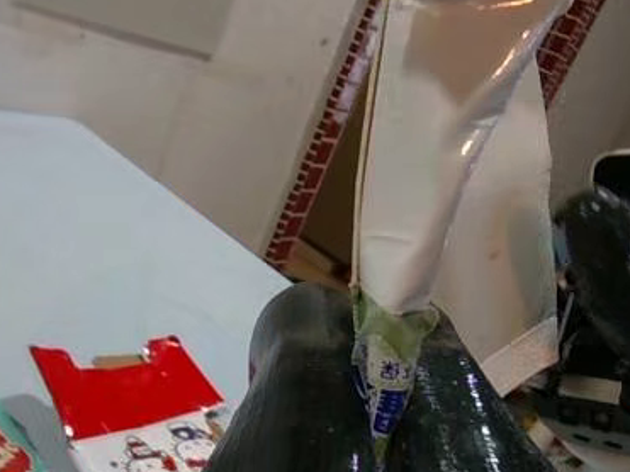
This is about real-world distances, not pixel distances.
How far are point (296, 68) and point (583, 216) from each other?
0.970m

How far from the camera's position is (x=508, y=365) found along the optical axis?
15.5cm

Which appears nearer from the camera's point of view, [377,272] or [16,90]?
[377,272]

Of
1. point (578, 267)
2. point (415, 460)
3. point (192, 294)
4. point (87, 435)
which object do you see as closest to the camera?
point (415, 460)

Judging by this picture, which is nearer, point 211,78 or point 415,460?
point 415,460

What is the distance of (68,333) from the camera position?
426 millimetres

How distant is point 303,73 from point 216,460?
3.560ft

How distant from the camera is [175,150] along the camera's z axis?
994 millimetres

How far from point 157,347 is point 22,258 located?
14.6cm

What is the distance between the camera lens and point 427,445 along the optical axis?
62 millimetres

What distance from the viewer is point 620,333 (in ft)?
0.633

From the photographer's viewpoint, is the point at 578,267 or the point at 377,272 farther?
the point at 578,267

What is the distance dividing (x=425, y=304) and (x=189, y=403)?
1.173 feet

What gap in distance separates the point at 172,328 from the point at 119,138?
0.512m

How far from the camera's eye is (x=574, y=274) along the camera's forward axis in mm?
178

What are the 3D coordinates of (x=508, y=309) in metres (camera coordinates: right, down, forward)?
(0.044, 0.017, 0.155)

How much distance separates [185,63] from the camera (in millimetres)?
946

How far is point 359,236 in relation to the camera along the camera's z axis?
0.063 meters

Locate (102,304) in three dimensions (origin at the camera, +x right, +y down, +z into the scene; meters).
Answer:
(-0.150, 0.049, 0.477)

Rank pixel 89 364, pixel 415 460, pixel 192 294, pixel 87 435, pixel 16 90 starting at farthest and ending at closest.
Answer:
pixel 16 90 > pixel 192 294 > pixel 89 364 > pixel 87 435 > pixel 415 460

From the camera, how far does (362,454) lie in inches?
2.43

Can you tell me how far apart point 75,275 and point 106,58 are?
1.521 feet

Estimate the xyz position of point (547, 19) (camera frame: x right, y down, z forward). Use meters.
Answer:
(0.021, -0.019, 0.062)
